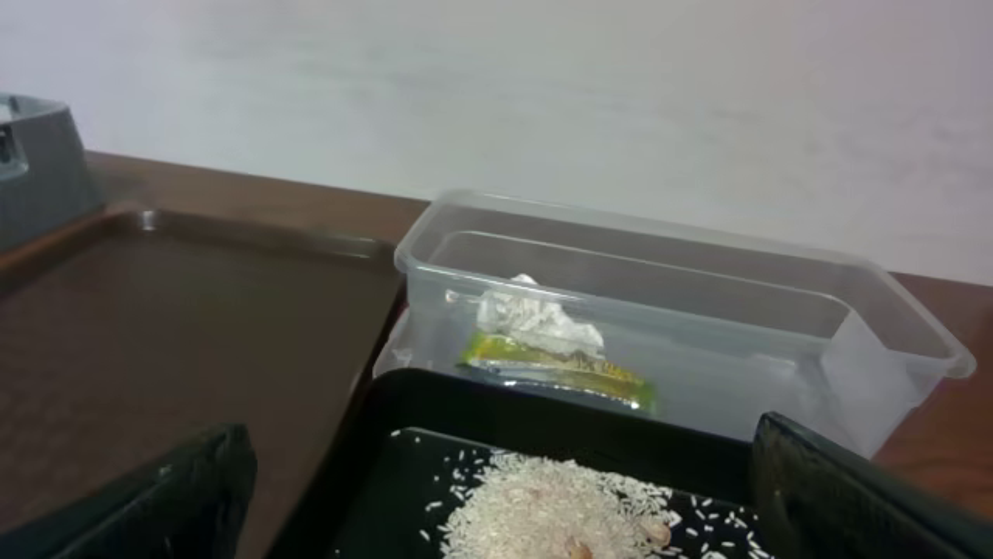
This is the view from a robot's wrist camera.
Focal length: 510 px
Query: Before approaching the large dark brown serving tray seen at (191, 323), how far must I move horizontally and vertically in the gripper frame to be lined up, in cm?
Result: Move 22.9 cm to the left and 11.7 cm down.
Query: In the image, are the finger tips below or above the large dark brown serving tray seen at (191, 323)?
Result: In the image, the finger tips are below the large dark brown serving tray seen at (191, 323).
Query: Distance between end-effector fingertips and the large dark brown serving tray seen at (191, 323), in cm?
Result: 36.2 cm in a straight line.
